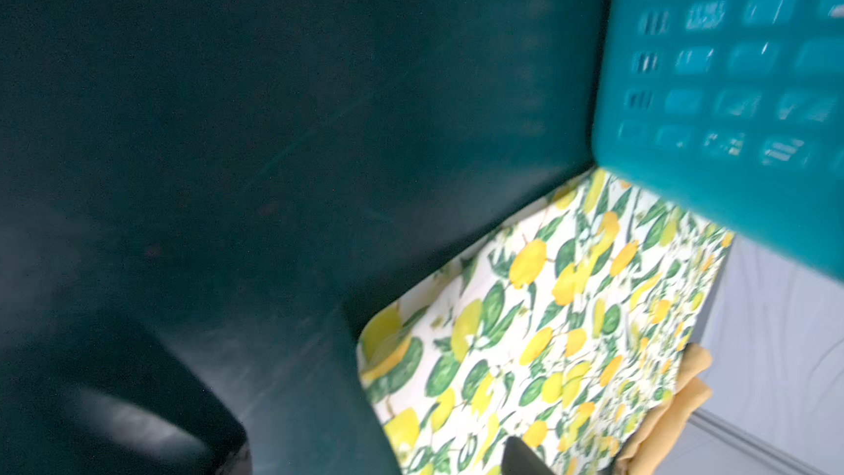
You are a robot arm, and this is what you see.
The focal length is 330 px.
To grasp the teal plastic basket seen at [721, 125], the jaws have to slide right.
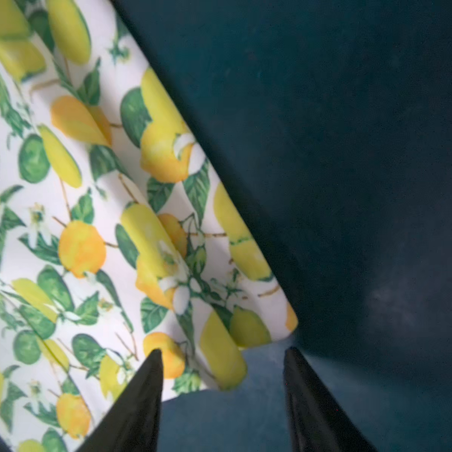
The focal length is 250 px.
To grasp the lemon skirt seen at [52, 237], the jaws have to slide left.
